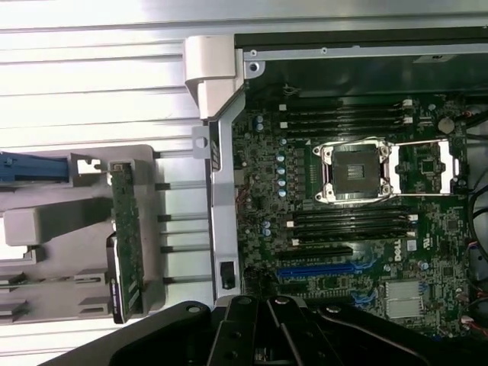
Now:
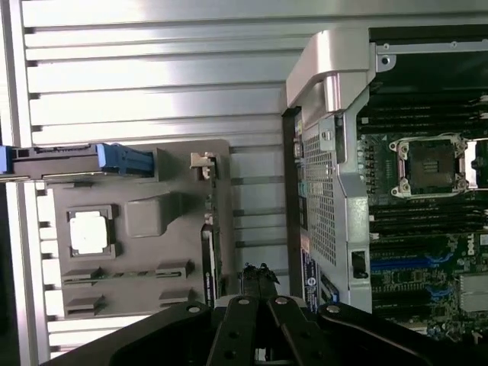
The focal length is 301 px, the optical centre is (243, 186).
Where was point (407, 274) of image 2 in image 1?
[333, 281]
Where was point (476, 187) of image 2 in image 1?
[399, 193]
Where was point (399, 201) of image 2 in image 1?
[323, 207]
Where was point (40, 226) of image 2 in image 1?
out of view
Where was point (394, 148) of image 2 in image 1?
[318, 152]
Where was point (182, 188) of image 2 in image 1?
[105, 193]
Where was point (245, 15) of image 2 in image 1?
[169, 19]
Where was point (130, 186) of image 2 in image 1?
[53, 191]
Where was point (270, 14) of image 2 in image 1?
[194, 17]
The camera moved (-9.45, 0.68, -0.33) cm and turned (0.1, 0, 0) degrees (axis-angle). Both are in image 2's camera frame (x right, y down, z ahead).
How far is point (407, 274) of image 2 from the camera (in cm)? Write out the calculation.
Match in image 1: (333, 281)
Lens distortion: small
Without the rotation = (333, 281) rotated by (-0.1, 0, 0) degrees = (333, 282)
Shift in x = 333 − 407 = -74 px
Pixels from centre = 333 − 243 = 90 px
Depth = (focal length × move right − pixels from centre × move ahead) ÷ shift = (301 × (-9.45) − 90 × (-0.33)) ÷ (-74) = (-2844.45 − (-29.7)) ÷ (-74) = -2814.75 ÷ (-74) = 38.0 cm
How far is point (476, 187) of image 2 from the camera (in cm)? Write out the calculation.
Match in image 1: (399, 193)
Lens distortion: small
Without the rotation = (399, 193) rotated by (-0.1, 0, 0) degrees = (399, 194)
Shift in x = 399 − 476 = -77 px
Pixels from centre = 399 − 243 = 156 px
Depth = (focal length × move right − pixels from centre × move ahead) ÷ shift = (301 × (-9.45) − 156 × (-0.33)) ÷ (-77) = (-2844.45 − (-51.48)) ÷ (-77) = -2792.97 ÷ (-77) = 36.3 cm
